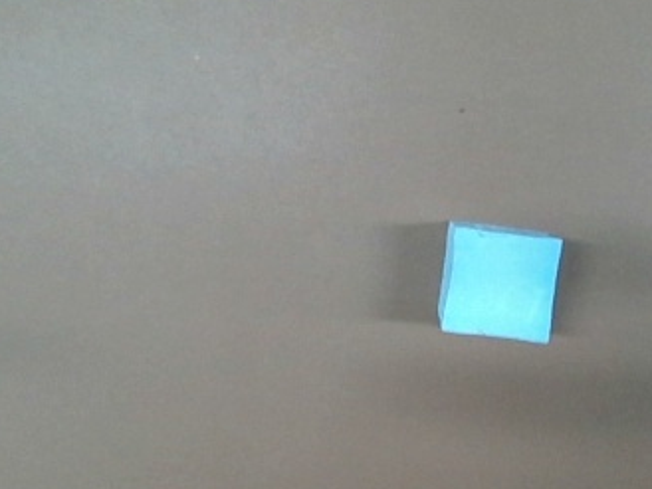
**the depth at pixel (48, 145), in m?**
Roughly 0.505 m from the viewpoint.

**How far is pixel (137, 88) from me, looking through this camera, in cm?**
About 49.6 cm.

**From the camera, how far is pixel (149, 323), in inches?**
I'd say 20.1 in.

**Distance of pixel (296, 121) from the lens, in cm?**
Approximately 48.8 cm.

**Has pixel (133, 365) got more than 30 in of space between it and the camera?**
No

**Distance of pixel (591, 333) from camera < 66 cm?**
Yes

